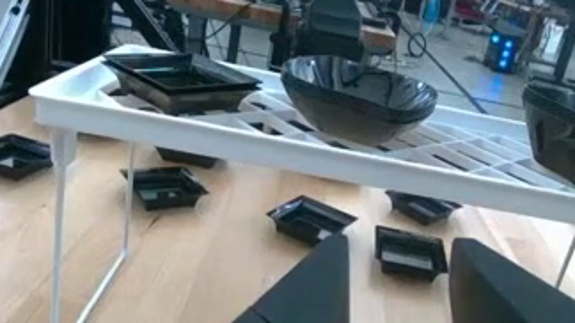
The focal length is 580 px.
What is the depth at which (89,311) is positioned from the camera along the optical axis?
0.344m

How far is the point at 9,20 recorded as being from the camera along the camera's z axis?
57.9 cm

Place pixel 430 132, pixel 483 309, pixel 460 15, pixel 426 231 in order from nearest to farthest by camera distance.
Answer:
pixel 483 309
pixel 430 132
pixel 426 231
pixel 460 15

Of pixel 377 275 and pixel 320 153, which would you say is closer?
pixel 320 153

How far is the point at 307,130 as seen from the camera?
0.930 feet

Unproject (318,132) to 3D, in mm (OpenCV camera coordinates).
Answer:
(16, -14, 280)

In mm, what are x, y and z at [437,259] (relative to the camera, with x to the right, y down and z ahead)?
(122, 80, 456)

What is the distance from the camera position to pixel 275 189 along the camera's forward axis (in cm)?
55.9

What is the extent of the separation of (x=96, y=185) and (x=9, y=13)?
20.3cm

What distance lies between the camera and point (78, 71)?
11.45 inches

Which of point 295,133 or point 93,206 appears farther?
point 93,206

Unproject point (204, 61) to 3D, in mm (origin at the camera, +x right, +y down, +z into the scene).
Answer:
(-45, -56, 331)

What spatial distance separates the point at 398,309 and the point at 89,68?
9.91 inches

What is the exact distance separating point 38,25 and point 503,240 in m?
0.498

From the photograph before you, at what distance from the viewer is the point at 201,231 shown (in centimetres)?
45.7

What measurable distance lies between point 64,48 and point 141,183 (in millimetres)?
193

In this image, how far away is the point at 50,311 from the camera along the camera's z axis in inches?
13.45

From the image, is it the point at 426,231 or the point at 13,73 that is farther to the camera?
the point at 13,73

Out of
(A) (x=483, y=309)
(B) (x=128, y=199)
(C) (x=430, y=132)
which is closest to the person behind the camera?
(A) (x=483, y=309)

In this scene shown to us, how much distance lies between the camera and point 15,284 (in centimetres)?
36.0

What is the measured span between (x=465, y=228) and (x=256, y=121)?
0.333 m

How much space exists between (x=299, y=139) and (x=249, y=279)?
168 millimetres

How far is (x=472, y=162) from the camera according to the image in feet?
0.898
